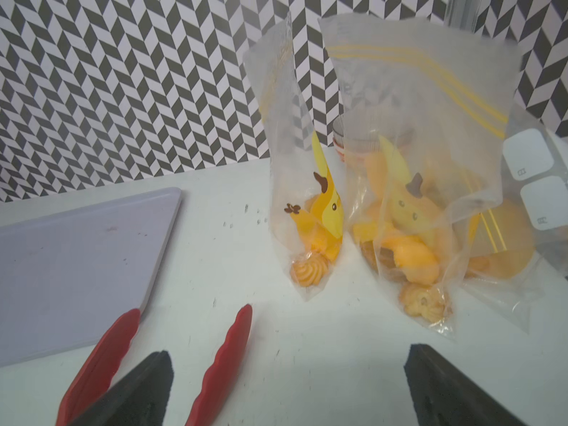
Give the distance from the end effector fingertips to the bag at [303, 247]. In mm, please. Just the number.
155
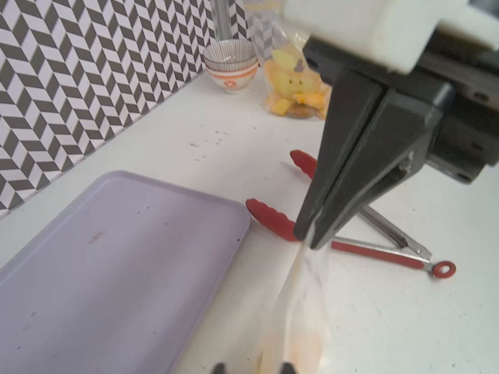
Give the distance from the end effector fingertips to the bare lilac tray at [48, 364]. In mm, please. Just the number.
294
